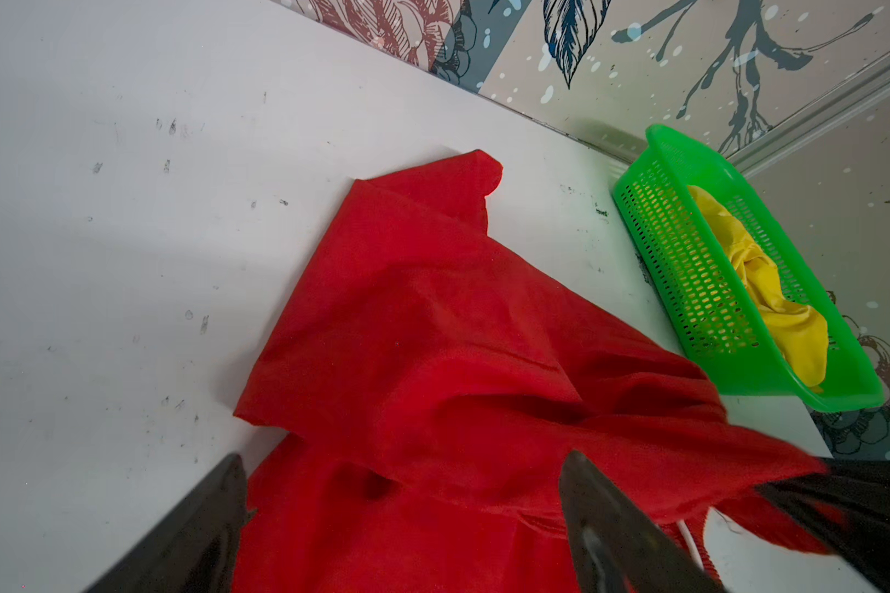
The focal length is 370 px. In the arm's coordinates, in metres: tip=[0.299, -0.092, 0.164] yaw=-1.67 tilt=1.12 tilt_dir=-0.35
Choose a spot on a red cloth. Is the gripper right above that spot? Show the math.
Red cloth: at (441, 370)
Spot straight below the gripper: (281, 499)
Gap right in the image ≈ 0.077 m
Gap up in the image ≈ 0.062 m
Image right, in the arm's axes = (cos(yaw), sin(yaw)) = (cos(-1.67), sin(-1.67)) = (-0.099, -0.995)
Image up, in the arm's axes = (-sin(yaw), cos(yaw)) = (0.995, -0.099)
Move = gap right * image right + gap up * image up = 0.077 * (-0.099, -0.995) + 0.062 * (0.995, -0.099) = (0.054, -0.083) m
New position = tip + move = (0.299, -0.092) + (0.054, -0.083) = (0.353, -0.175) m
Distance to move = sqrt(0.054^2 + (-0.083)^2) = 0.099 m
Lined up (within 0.02 m)? 0.099 >= 0.02, so no
